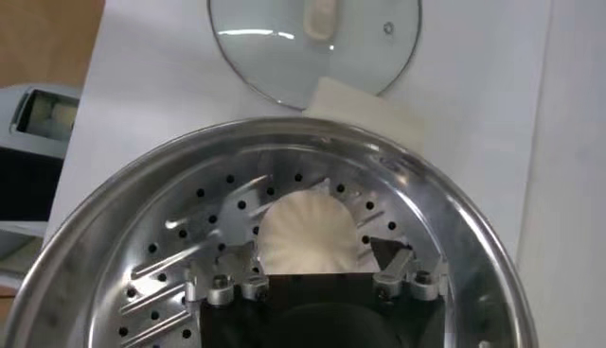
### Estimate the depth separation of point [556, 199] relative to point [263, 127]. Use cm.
21.4

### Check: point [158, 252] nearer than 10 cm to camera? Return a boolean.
false

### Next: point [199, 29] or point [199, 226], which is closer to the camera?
point [199, 226]

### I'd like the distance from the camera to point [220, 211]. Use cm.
24.2

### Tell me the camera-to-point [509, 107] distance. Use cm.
43.1

